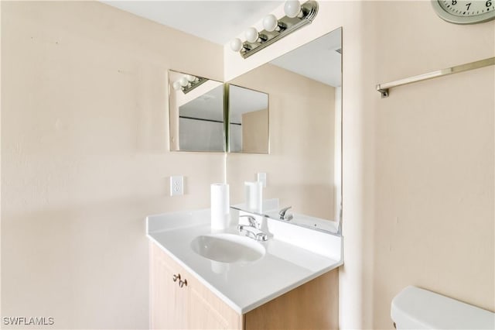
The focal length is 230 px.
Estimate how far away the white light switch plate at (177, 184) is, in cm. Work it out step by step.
Edges: (176, 175), (176, 195)
Real size ≈ 13.3 cm
Apparent size = 195 - 175 = 20 px
Depth = focal length * real size / apparent size = 230 * 13.3 / 20 = 152.9 cm
